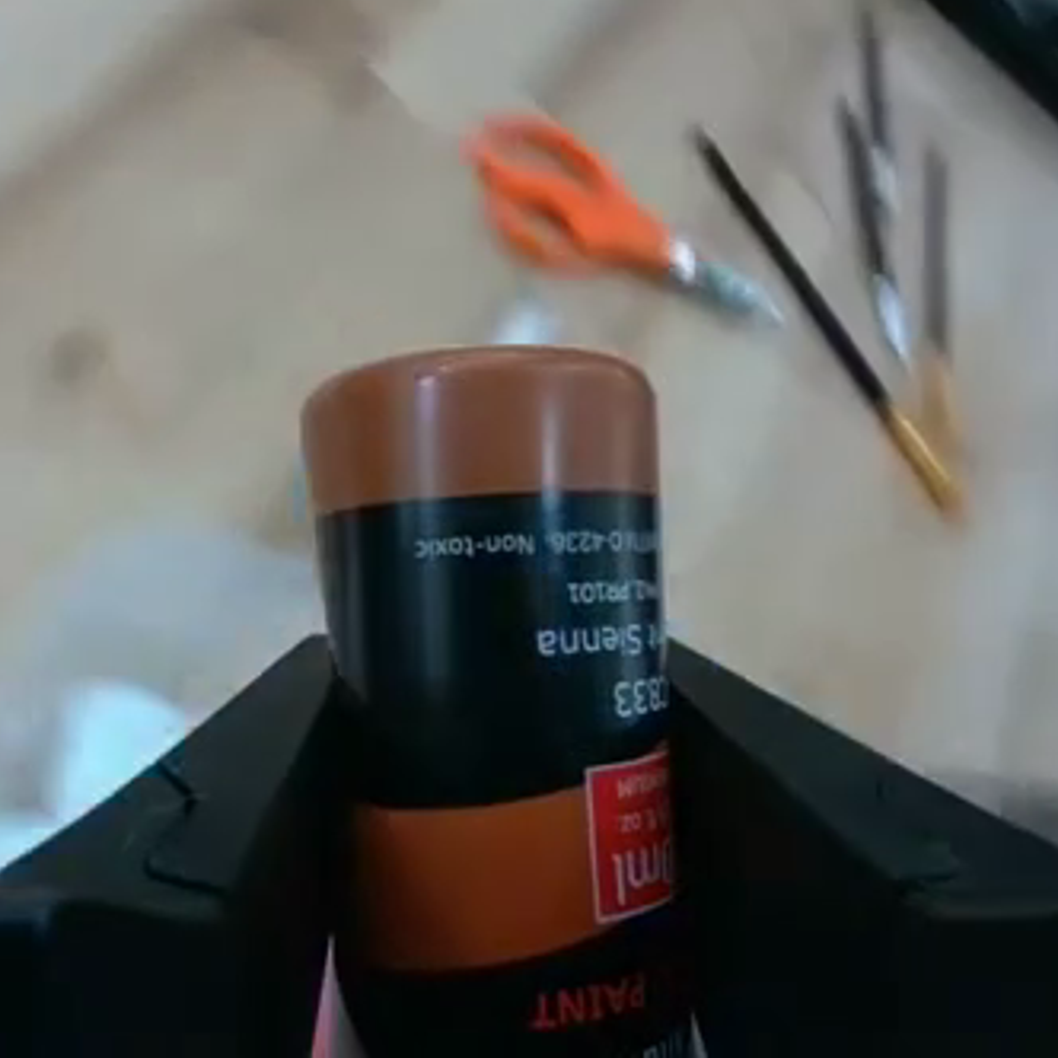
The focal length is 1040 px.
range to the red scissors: 35 centimetres
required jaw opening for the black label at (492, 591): 3 centimetres
